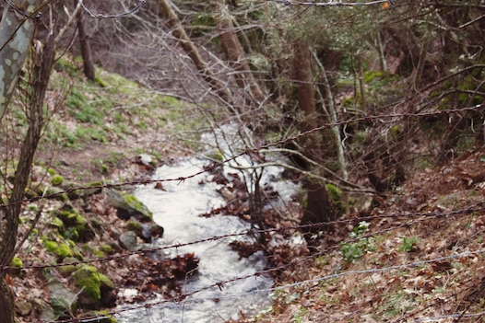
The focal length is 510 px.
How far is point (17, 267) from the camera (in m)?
7.232
